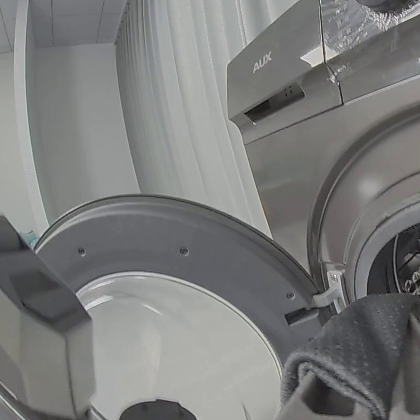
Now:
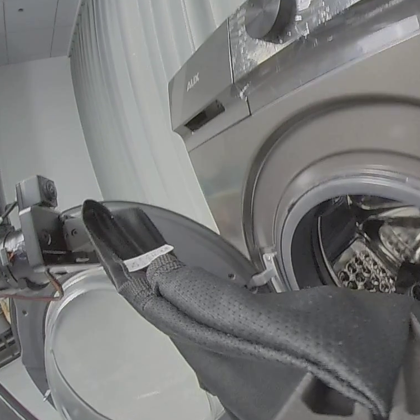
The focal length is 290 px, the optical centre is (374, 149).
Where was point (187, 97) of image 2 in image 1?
[252, 81]
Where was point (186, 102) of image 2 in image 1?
[251, 87]
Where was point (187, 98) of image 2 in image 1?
[252, 82]
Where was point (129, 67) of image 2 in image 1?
[175, 56]
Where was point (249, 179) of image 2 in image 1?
[326, 184]
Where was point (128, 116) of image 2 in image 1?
[170, 105]
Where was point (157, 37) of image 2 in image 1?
[206, 26]
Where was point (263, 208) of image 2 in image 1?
[338, 219]
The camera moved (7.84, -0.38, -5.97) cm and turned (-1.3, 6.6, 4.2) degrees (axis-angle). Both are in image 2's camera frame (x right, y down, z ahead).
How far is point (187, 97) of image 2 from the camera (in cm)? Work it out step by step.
Same point in image 1: (252, 81)
Lens distortion: too large to triangulate
Estimated depth ≈ 36.9 cm
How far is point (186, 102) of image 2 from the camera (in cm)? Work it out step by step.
Same point in image 1: (251, 87)
Lens distortion: too large to triangulate
Estimated depth ≈ 37.0 cm
